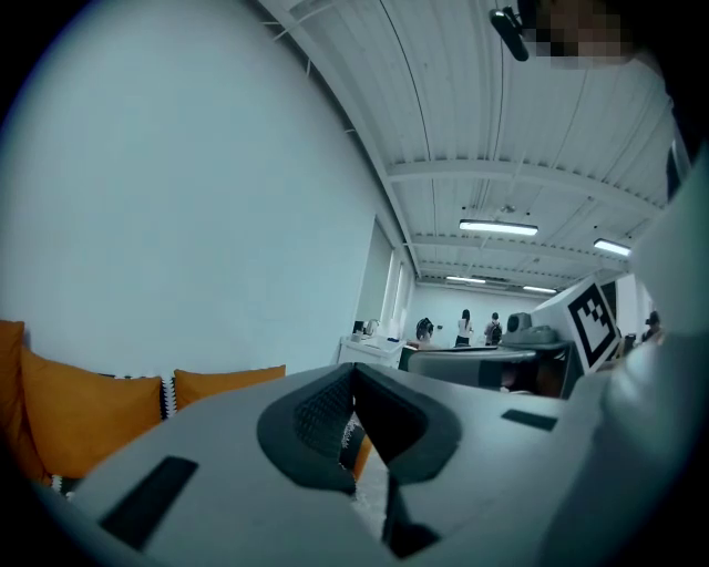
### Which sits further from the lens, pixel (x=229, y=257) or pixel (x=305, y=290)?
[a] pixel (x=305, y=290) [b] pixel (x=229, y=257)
a

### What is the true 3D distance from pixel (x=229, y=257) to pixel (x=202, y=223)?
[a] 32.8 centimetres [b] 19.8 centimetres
b

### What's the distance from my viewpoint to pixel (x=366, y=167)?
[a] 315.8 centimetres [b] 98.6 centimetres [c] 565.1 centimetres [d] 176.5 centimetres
d

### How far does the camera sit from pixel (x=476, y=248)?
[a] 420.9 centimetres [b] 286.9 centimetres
b

